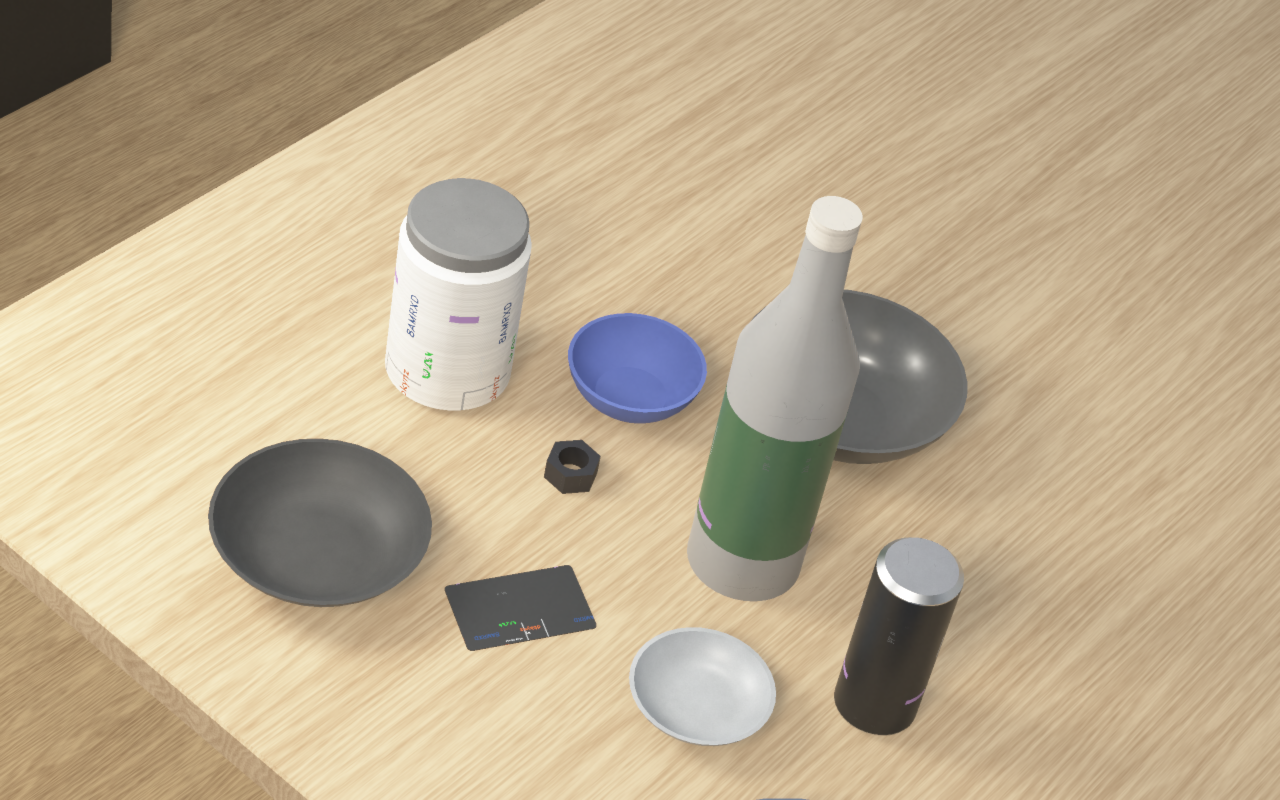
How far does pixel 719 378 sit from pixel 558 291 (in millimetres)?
135

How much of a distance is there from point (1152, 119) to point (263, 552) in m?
0.863

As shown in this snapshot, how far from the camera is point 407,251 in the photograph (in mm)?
1701

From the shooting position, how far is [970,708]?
5.460 feet

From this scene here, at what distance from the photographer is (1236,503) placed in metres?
1.831

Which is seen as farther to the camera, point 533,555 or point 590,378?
point 590,378

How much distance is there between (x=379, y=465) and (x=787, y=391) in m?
0.291

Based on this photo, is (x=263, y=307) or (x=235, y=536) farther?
(x=263, y=307)

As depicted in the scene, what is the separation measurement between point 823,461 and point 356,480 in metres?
0.307

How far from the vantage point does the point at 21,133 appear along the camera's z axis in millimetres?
3229

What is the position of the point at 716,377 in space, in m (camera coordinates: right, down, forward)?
(0.053, -0.016, 1.841)

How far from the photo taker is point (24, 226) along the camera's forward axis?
311.4cm

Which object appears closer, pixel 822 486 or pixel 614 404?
pixel 822 486

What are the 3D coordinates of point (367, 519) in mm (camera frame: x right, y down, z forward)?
(-175, 77, 1693)

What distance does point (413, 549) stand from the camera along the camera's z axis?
1.659 m

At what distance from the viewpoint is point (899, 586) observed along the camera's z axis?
5.073ft

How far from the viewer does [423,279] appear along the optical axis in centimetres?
169.7
